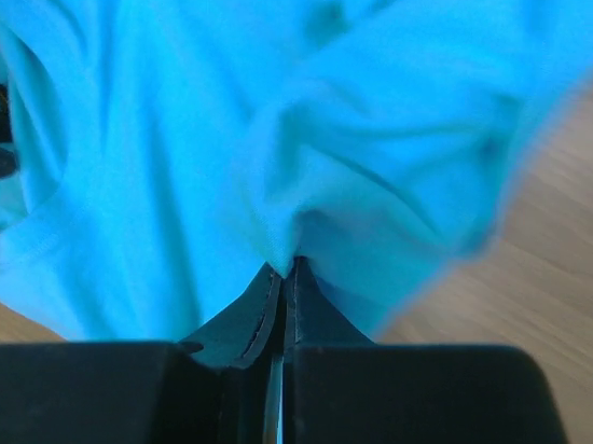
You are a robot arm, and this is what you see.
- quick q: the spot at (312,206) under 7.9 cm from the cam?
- no
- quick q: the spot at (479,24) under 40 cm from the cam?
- yes
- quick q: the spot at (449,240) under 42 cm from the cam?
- yes
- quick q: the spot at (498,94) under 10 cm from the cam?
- no
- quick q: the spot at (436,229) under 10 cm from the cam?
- no
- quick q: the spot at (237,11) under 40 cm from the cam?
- yes
